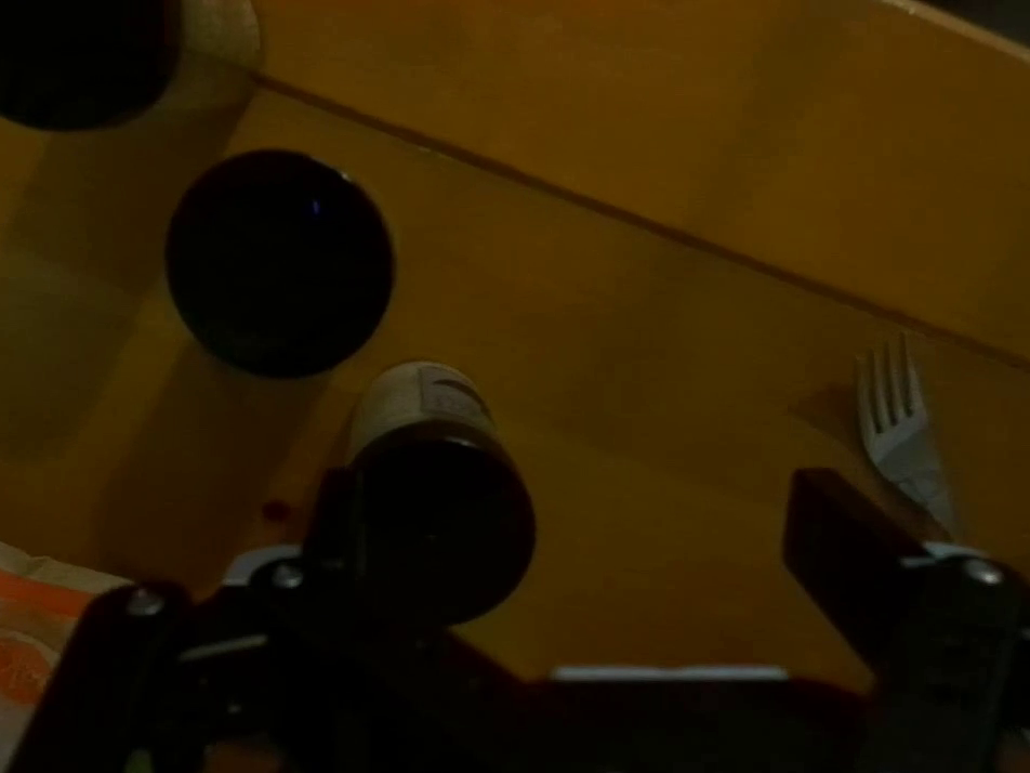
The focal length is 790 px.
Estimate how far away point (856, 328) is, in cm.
25.3
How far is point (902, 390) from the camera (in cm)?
25.6
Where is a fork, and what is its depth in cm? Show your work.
Position in the image: (912, 455)
Edge pixels: (865, 451), (933, 433)
Size in the image = √((933 − 865)² + (451 − 433)²) = 70 px
True size ≈ 2.2 cm
Distance from the camera = focal length × true size / size in the image = 790 × 2.2 / 70 = 24.8 cm
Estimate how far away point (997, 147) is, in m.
0.24
